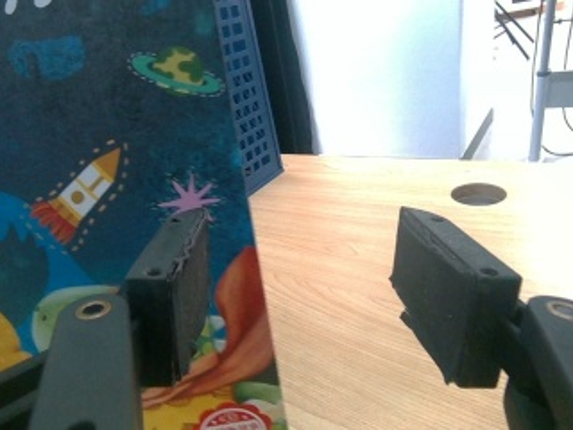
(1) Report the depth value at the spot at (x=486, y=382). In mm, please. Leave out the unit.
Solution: 75
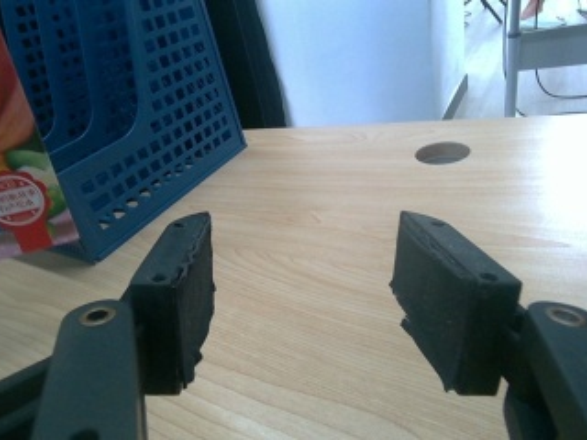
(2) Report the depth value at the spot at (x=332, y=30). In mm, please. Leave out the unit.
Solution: 1680
